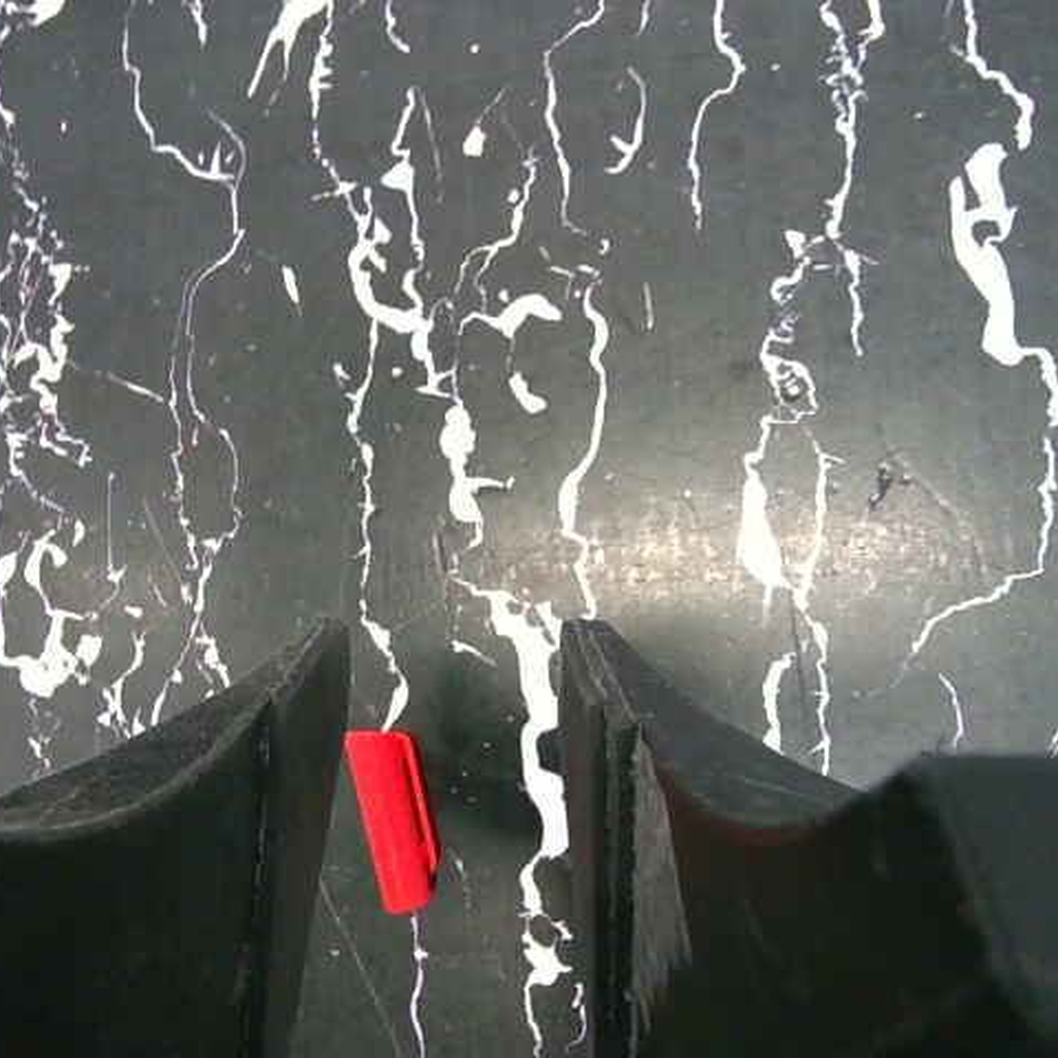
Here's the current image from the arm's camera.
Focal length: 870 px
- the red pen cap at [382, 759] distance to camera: 19.6 cm
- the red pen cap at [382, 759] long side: 4.0 cm
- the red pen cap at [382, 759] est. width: 1.5 cm
